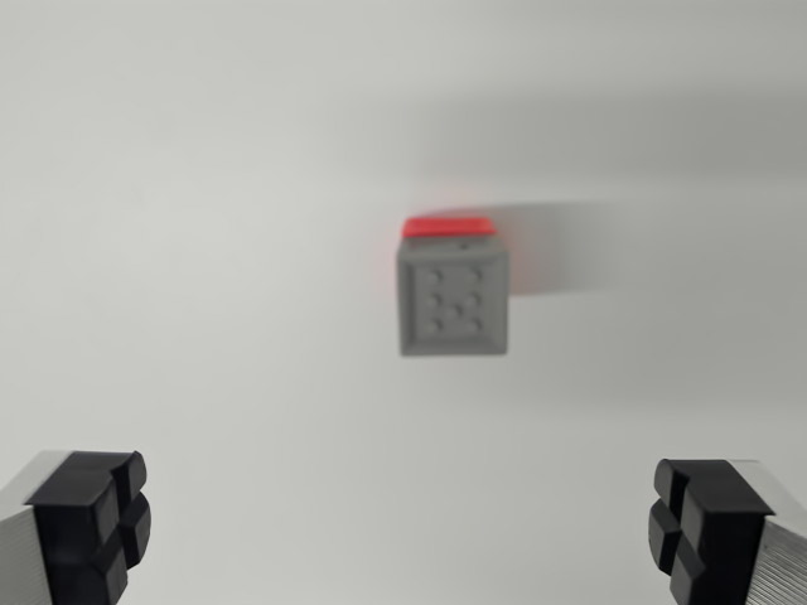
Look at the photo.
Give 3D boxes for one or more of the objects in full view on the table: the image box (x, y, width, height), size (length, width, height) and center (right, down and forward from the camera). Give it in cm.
- gray and red block: [397, 217, 112, 138], [6.1, 5.4, 10.4], [2.7, -1.5, 36.5] cm

